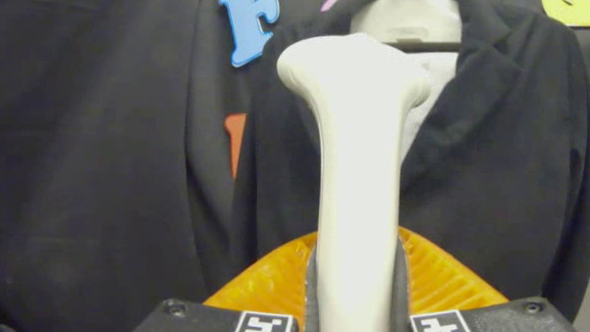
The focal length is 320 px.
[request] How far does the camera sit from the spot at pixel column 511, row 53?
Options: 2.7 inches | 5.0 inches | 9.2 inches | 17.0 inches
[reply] 9.2 inches
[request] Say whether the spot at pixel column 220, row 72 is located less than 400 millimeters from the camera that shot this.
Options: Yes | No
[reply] No
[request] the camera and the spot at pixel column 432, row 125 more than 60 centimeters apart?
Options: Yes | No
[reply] No
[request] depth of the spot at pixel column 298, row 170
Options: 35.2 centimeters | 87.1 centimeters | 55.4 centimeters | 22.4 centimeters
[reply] 35.2 centimeters
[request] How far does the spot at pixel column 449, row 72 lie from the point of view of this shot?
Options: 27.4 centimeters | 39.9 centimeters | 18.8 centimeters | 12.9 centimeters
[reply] 27.4 centimeters
